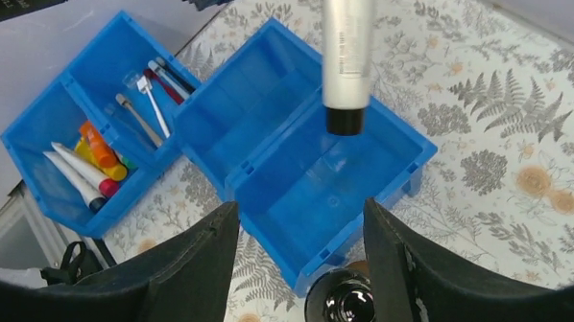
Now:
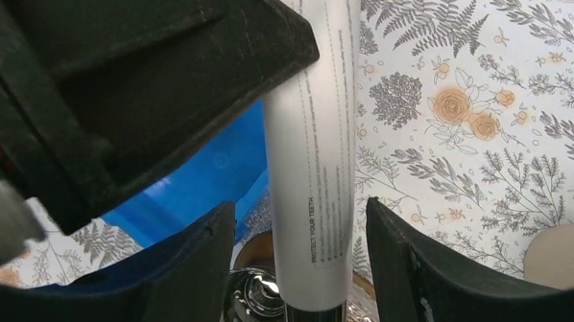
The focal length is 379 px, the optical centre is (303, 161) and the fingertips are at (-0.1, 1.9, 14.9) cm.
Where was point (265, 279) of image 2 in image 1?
[363, 295]
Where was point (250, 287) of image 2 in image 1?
[345, 300]
